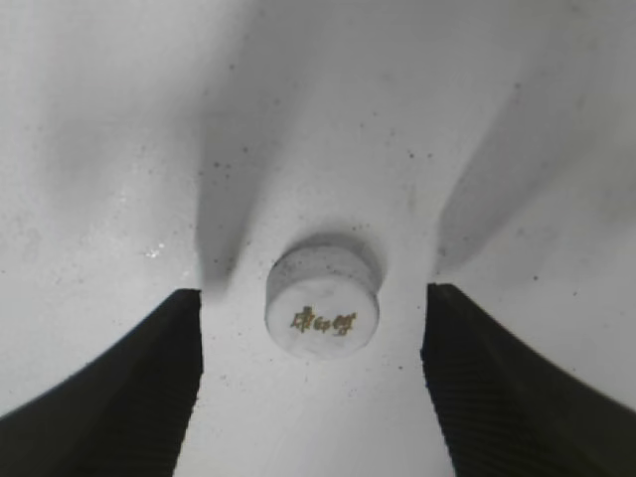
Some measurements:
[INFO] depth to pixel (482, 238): 122 millimeters.
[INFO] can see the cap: Yes.
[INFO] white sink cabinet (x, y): Not visible.
